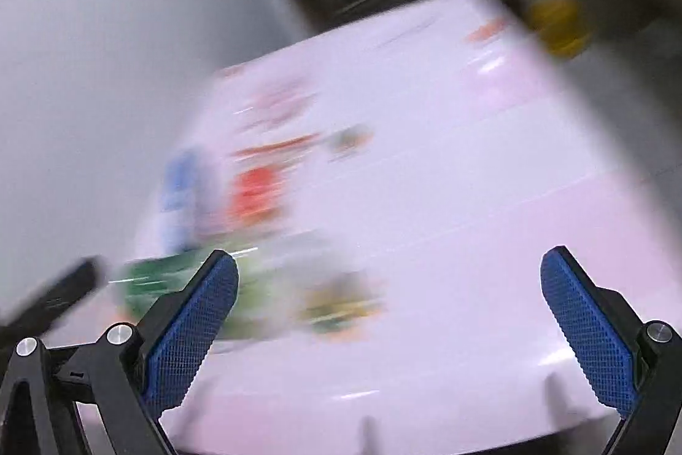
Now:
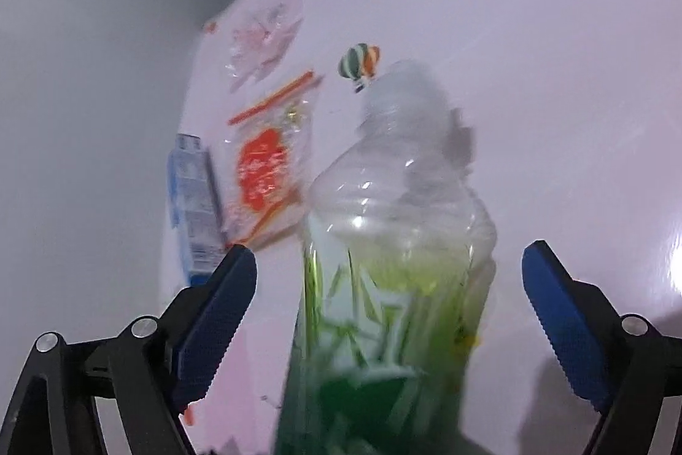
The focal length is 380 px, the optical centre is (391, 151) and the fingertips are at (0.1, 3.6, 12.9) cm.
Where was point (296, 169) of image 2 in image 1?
[277, 198]
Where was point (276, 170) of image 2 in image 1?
[260, 196]
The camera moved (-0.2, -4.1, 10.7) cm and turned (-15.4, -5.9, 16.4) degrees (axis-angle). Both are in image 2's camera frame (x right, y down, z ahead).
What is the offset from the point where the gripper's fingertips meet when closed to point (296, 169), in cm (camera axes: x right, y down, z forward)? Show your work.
Same point in image 1: (277, 198)
Lens distortion: too large to triangulate
Estimated depth ≈ 27.3 cm
Right of the camera ≈ -7.0 cm
Down from the camera ≈ 1.3 cm
From the fingertips = (right, down, depth) − fingertips = (-7.0, 1.3, 27.3) − (0.1, 3.6, 12.9) = (-7.1, -2.3, 14.4) cm
Between the fingers? no
